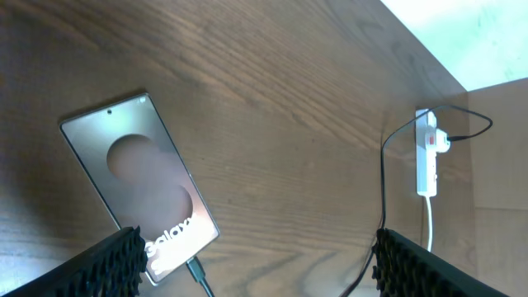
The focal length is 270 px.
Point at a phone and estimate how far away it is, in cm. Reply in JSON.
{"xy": [118, 139], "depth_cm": 23.2}
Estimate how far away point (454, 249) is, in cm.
73.9
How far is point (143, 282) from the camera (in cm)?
24.1
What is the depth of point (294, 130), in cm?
38.3
